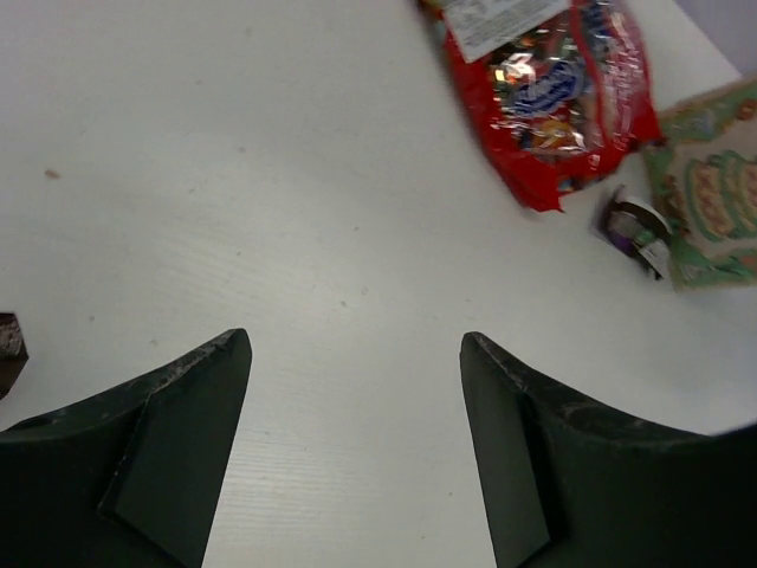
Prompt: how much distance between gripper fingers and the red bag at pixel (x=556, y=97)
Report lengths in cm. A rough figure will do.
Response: 34 cm.

